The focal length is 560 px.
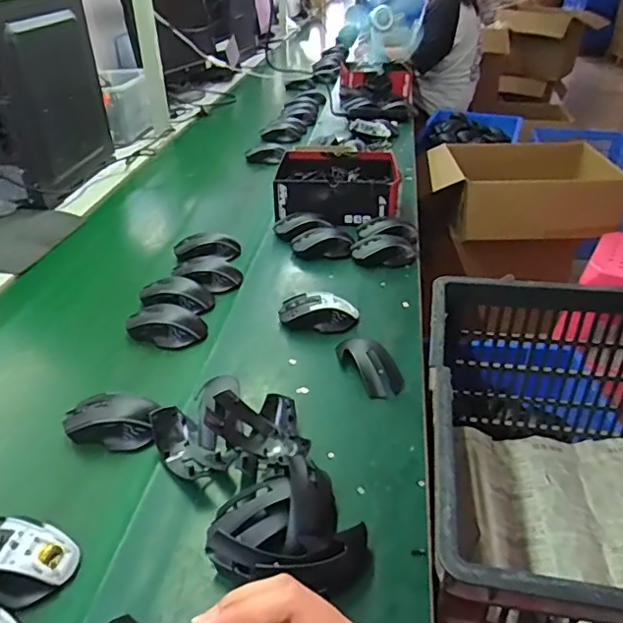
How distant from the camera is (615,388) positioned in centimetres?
85.8

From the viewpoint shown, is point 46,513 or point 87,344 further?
point 87,344

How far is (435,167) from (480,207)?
0.767ft

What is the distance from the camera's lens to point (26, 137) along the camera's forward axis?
111.2 cm

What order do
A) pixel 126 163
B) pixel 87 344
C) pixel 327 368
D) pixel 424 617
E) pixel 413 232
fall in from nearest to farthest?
pixel 424 617
pixel 327 368
pixel 87 344
pixel 413 232
pixel 126 163

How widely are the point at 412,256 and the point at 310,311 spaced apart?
0.28 m

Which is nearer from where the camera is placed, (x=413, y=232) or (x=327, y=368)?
(x=327, y=368)

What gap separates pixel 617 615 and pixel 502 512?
0.40 metres

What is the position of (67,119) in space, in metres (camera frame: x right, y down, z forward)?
(-0.530, -0.417, 1.221)

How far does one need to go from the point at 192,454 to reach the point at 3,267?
60.0 cm

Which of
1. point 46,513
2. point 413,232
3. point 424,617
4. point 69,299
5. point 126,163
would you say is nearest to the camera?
point 424,617

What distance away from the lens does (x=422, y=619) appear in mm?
496

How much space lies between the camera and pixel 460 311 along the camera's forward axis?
83.7 centimetres

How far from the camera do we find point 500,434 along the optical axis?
948 mm

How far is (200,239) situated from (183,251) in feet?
0.13

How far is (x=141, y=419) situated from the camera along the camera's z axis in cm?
64.2

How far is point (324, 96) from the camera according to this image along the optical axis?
1913 mm

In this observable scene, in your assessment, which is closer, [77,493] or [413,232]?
[77,493]

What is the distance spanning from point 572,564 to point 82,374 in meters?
0.72

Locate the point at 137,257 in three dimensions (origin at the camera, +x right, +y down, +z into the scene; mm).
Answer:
(-324, -99, 1042)

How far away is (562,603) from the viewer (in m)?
0.43

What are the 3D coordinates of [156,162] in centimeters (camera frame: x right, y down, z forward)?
(-41.4, -39.8, 149.8)

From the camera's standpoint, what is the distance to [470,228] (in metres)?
1.77
